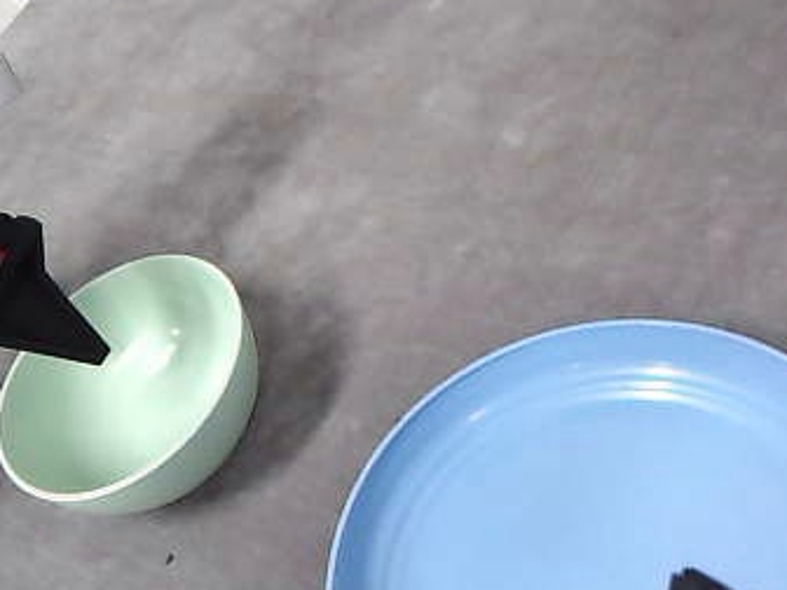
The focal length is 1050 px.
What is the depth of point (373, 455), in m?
0.458
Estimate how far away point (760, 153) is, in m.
0.453
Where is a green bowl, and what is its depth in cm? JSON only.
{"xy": [122, 436], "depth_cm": 53.6}
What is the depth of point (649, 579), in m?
0.369
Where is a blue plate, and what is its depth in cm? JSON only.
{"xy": [600, 460], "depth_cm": 39.9}
